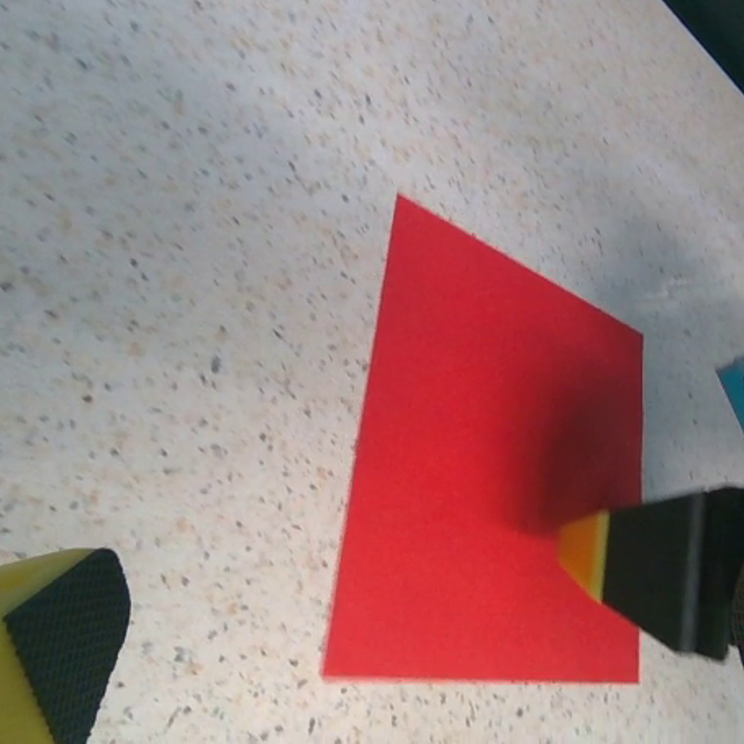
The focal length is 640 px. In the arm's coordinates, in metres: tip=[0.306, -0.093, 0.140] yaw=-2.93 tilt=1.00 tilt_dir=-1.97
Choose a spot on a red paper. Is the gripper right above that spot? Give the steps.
Red paper: at (502, 420)
Spot straight below the gripper: (138, 556)
Offset right in the image ≈ 0.157 m
Offset up in the image ≈ 0.059 m
Image right, in the arm's axes = (cos(yaw), sin(yaw)) = (cos(-2.93), sin(-2.93)) = (-0.978, -0.210)
Image up, in the arm's axes = (-sin(yaw), cos(yaw)) = (0.210, -0.978)
Move = offset right · image right + offset up · image up = 0.157 · (-0.978, -0.210) + 0.059 · (0.210, -0.978) = (-0.141, -0.091) m
New position = tip + move = (0.306, -0.093) + (-0.141, -0.091) = (0.165, -0.184) m
Distance to move = √((-0.141)² + (-0.091)²) = 0.168 m
Lined up (within 0.02 m)? 0.168 ≥ 0.02, so no
